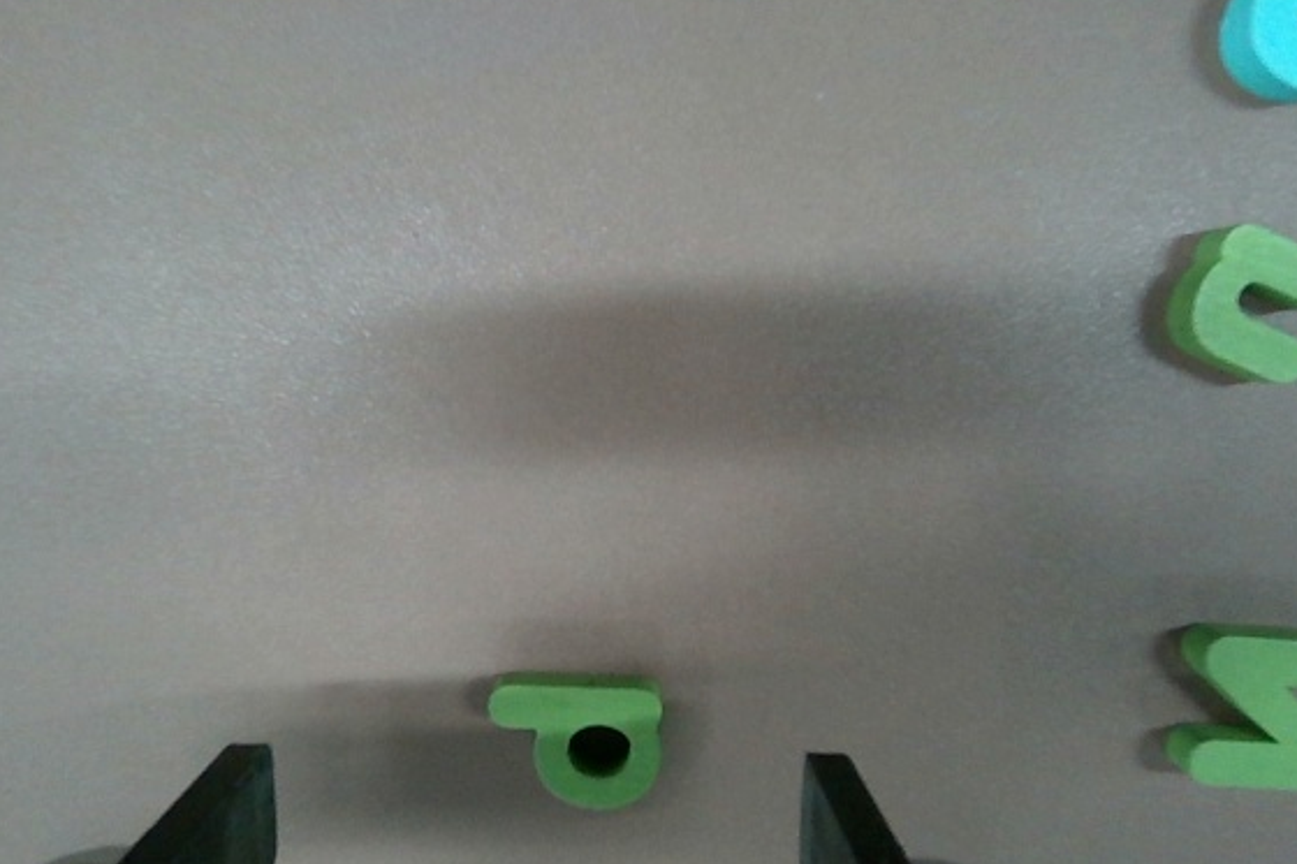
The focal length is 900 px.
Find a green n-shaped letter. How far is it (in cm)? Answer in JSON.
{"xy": [1254, 665], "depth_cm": 16.7}
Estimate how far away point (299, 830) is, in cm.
17.7
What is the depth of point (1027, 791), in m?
0.177
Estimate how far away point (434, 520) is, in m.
0.170
